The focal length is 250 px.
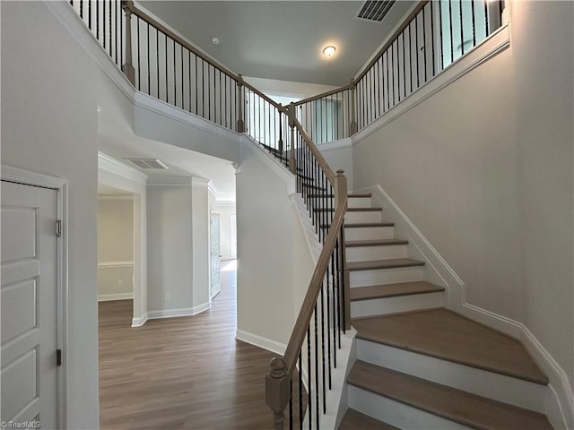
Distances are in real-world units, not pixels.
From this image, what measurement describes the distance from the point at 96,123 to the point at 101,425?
2.54m

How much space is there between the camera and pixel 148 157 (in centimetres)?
335

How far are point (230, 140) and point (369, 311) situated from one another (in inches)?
116

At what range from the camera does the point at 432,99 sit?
8.21ft

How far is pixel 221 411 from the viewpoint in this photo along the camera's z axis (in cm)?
232

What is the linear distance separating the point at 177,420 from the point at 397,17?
647cm

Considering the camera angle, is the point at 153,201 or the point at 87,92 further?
the point at 153,201

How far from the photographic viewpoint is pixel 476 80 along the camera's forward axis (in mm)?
2021

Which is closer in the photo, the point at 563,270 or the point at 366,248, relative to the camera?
the point at 563,270

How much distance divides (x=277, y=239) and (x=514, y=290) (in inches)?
94.9

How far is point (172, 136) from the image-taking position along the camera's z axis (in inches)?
112

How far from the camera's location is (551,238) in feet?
4.27

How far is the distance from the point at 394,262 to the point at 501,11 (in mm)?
2252

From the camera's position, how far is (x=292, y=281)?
3.25 m

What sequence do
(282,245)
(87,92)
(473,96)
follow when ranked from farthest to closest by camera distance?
1. (282,245)
2. (473,96)
3. (87,92)

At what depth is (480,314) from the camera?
78.8 inches

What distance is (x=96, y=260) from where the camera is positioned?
6.24 feet

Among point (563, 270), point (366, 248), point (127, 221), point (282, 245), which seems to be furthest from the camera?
point (127, 221)

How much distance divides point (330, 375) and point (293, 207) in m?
1.93

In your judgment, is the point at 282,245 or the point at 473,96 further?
the point at 282,245

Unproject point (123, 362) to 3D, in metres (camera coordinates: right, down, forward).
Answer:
(-2.10, 1.89, 3.23)

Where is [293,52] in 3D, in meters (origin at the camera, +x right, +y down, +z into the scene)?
(0.14, -3.27, 5.06)

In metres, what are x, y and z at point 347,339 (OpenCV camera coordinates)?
(0.42, 0.87, 1.76)
